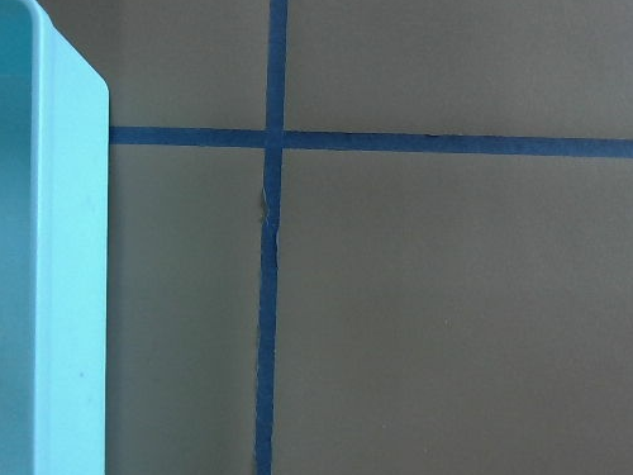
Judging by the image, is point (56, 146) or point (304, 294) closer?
point (56, 146)

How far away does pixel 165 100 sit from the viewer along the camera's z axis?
32.7cm

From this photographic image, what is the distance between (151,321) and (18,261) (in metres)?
0.08

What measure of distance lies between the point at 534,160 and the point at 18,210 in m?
0.29

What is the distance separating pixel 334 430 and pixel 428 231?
0.407ft

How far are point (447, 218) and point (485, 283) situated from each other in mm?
42

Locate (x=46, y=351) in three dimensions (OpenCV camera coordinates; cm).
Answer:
(-11.3, 4.8, 24.4)

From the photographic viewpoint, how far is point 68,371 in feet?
0.90

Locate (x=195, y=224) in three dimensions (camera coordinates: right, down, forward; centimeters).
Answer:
(-6.9, -0.7, 33.0)

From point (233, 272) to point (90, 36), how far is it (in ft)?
0.52

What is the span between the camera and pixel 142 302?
0.33m

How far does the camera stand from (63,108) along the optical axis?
256 mm

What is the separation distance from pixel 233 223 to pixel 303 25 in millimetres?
117

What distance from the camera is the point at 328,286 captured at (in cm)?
33.1

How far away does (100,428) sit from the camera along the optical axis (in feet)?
1.06

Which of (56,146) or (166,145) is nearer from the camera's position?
(56,146)

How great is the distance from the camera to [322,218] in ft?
1.08

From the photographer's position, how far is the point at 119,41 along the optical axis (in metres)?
0.33

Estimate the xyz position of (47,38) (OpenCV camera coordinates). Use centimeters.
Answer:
(-10.6, -7.9, 22.7)

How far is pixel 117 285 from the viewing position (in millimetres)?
332
